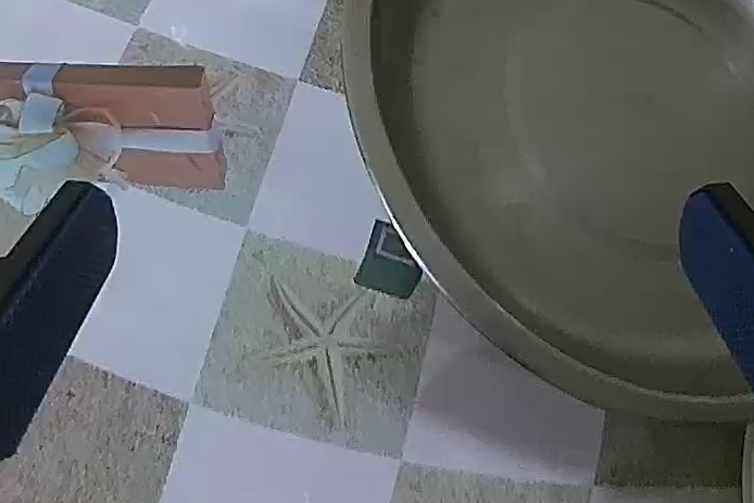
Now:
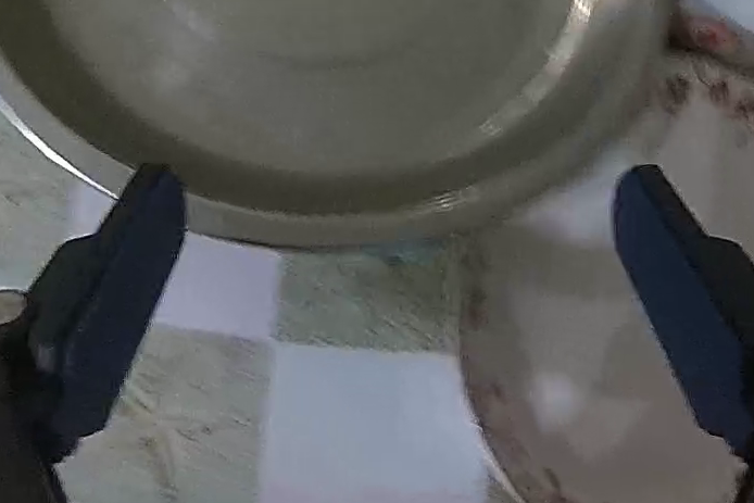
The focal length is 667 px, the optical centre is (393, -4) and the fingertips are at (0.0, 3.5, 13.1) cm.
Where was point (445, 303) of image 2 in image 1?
[725, 449]
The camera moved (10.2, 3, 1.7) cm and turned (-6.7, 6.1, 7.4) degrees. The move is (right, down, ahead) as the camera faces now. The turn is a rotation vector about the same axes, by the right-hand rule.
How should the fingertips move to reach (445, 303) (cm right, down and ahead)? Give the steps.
In image 1: (725, 449)
Lens distortion: too large to triangulate
Depth ≈ 19.4 cm
Right of the camera ≈ 1.6 cm
Down from the camera ≈ 9.7 cm
Offset = (right, down, depth) - fingertips = (1.6, 9.7, 19.4) - (0.0, 3.5, 13.1) = (1.6, 6.2, 6.3) cm
Between the fingers? no
